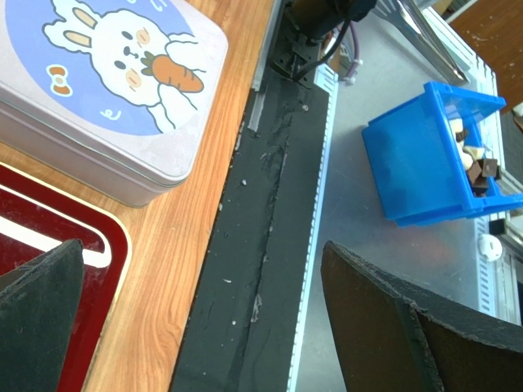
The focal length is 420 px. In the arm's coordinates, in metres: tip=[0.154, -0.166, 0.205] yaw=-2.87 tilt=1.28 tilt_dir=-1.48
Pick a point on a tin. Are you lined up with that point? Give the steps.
Tin: at (85, 60)
Going straight down, the gripper lands at: (64, 307)
Gap right in the picture ~ -0.022 m, after correcting for the viewing angle (in raw pixels, the point is right of the landing spot)
Gap up in the picture ~ 0.165 m
Picture right, in the arm's axes = (cos(yaw), sin(yaw)) = (cos(-2.87), sin(-2.87)) = (-0.963, -0.268)
Picture up, in the arm's axes = (-sin(yaw), cos(yaw)) = (0.268, -0.963)
Move = gap right * picture right + gap up * picture up = -0.022 * (-0.963, -0.268) + 0.165 * (0.268, -0.963) = (0.065, -0.153) m
Target = tip + move = (0.154, -0.166) + (0.065, -0.153) = (0.219, -0.319) m
Distance to move = sqrt(0.065**2 + (-0.153)**2) = 0.166 m
Lined up (within 0.02 m)? 0.166 >= 0.02, so no
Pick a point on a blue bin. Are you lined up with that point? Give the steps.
Blue bin: at (432, 163)
Going straight down, the gripper lands at: (64, 307)
Gap right in the picture ~ 0.380 m
Gap up in the picture ~ 0.180 m
Picture right, in the arm's axes = (cos(yaw), sin(yaw)) = (cos(-2.87), sin(-2.87)) = (-0.963, -0.268)
Picture up, in the arm's axes = (-sin(yaw), cos(yaw)) = (0.268, -0.963)
Move = gap right * picture right + gap up * picture up = 0.380 * (-0.963, -0.268) + 0.180 * (0.268, -0.963) = (-0.318, -0.275) m
Target = tip + move = (0.154, -0.166) + (-0.318, -0.275) = (-0.164, -0.441) m
Distance to move = sqrt((-0.318)**2 + (-0.275)**2) = 0.420 m
Lined up (within 0.02 m)? 0.420 >= 0.02, so no
